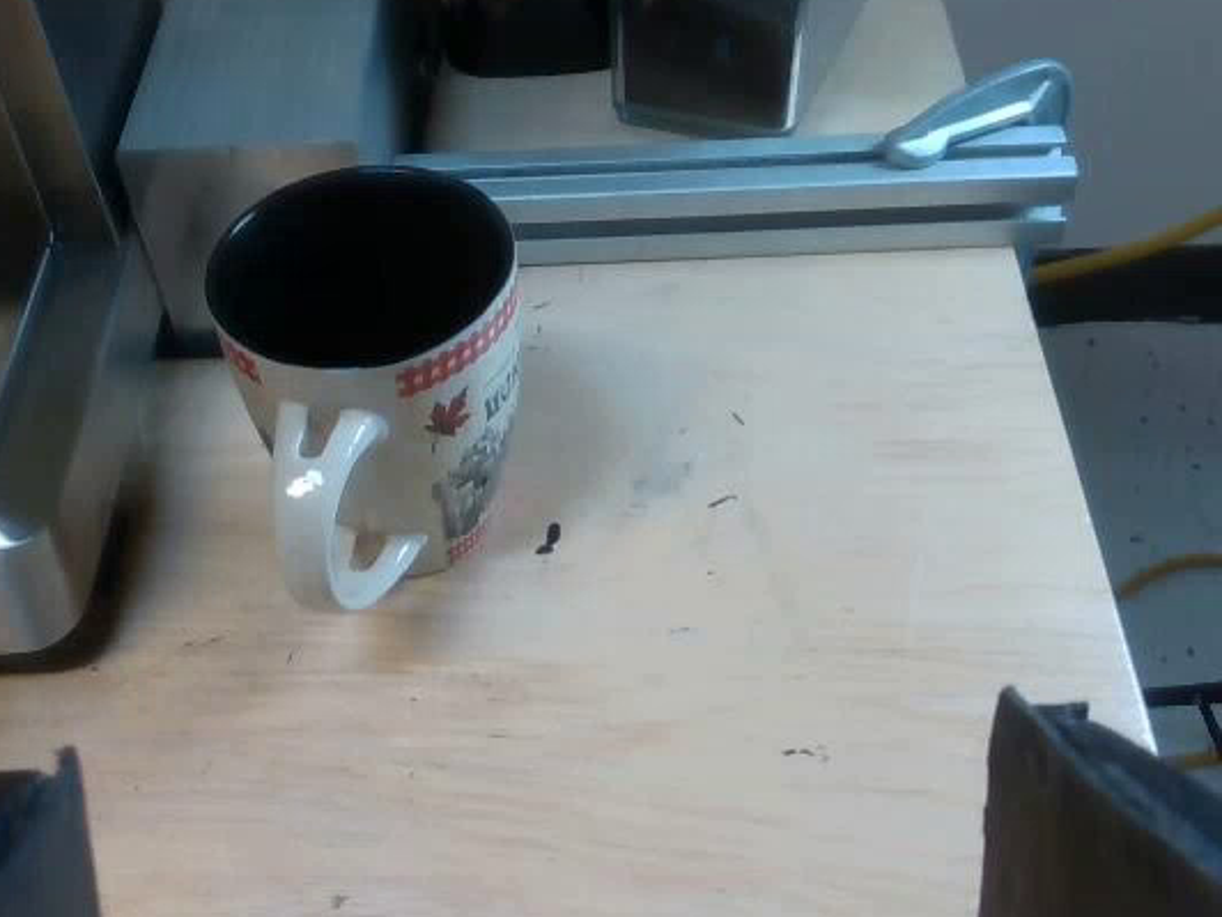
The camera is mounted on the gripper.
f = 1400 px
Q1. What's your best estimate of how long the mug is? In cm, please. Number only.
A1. 11.9

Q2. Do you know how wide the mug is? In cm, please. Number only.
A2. 7.3

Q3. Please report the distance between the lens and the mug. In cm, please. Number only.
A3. 41.5

